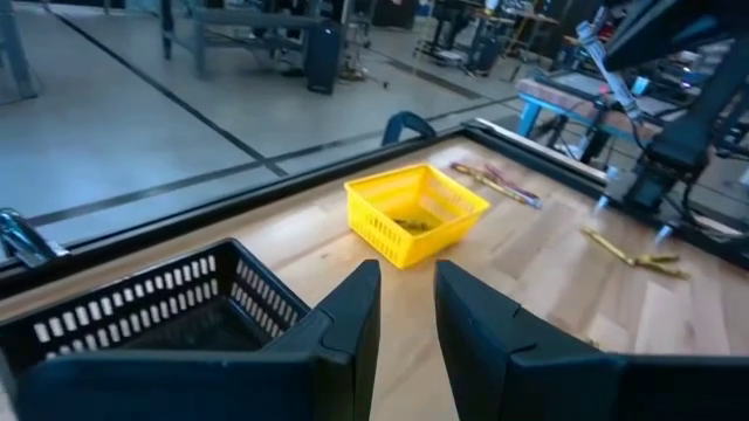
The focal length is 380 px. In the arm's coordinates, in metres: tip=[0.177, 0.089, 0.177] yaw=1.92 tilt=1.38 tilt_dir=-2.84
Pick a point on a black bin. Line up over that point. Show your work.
Black bin: pixel (153, 306)
Where the gripper would land: below the picture
Gap right in the picture ≈ -0.143 m
Gap up in the picture ≈ 0.119 m
Picture right, in the arm's axes = (cos(yaw), sin(yaw)) = (cos(1.92), sin(1.92)) = (-0.342, 0.940)
Picture up, in the arm's axes = (-sin(yaw), cos(yaw)) = (-0.940, -0.342)
Move = gap right × picture right + gap up × picture up = -0.143 × (-0.342, 0.940) + 0.119 × (-0.940, -0.342) = (-0.063, -0.175) m
Target = tip + move = (0.177, 0.089) + (-0.063, -0.175) = (0.114, -0.086) m
Length of the move = √((-0.063)² + (-0.175)²) = 0.186 m
Lined up to begin with (within 0.02 m)? 0.186 ≥ 0.02, so no
